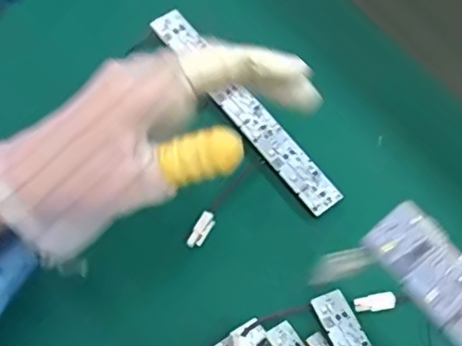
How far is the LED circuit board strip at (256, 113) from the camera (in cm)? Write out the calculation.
Edge pixels: (160, 16), (330, 208)
Physical span ≈ 18.4 cm
Span in the image = √((330 - 160)² + (208 - 16)²) = 256 px
Focal length ≈ 560 px
Distance = focal length × physical span / span in the image = 560 × 18.4 / 256 = 40.2 cm
